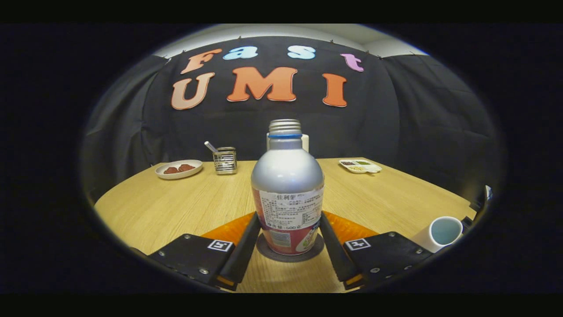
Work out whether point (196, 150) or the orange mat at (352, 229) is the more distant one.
point (196, 150)
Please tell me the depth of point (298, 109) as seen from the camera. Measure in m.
0.640
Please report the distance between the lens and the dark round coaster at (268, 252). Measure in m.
0.137
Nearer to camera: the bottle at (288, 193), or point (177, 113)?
bottle at (288, 193)
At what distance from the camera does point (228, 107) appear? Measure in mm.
594
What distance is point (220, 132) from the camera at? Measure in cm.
63.6
